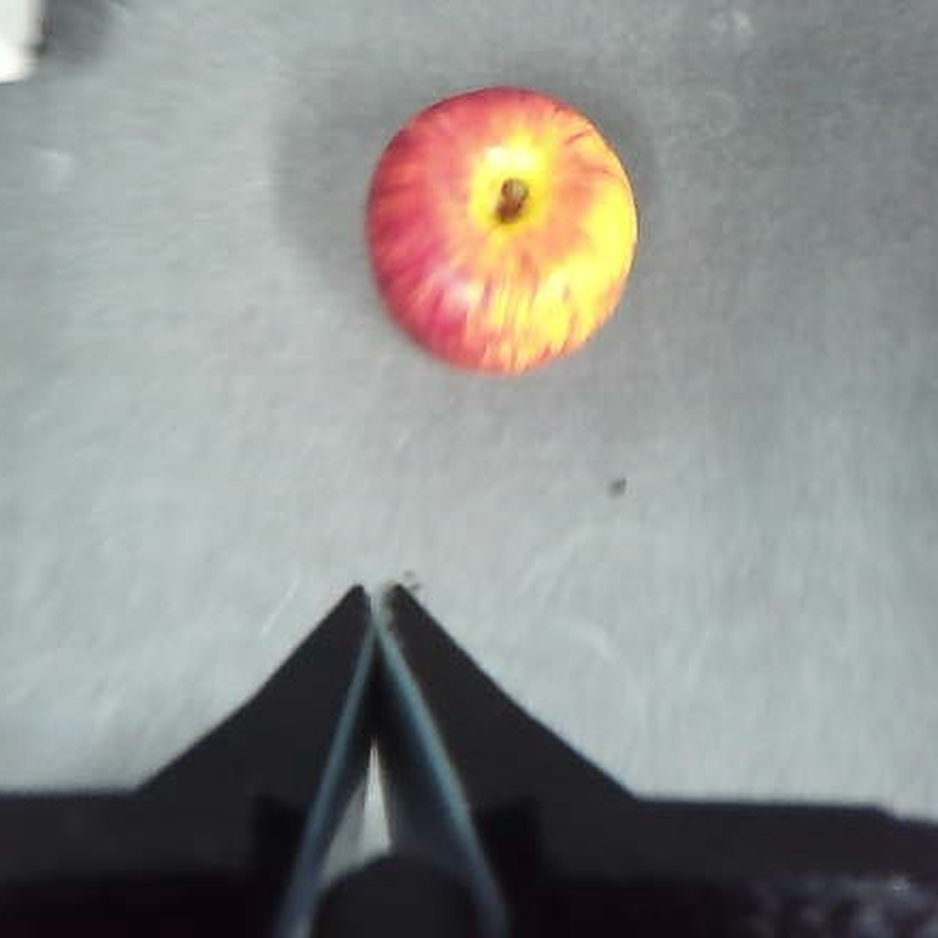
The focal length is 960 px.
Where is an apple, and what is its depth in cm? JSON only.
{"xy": [504, 233], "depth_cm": 24.3}
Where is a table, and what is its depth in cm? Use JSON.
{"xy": [5, 450], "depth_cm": 30.9}
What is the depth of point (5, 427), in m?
0.310
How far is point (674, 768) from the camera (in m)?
0.282
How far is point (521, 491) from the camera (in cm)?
29.5
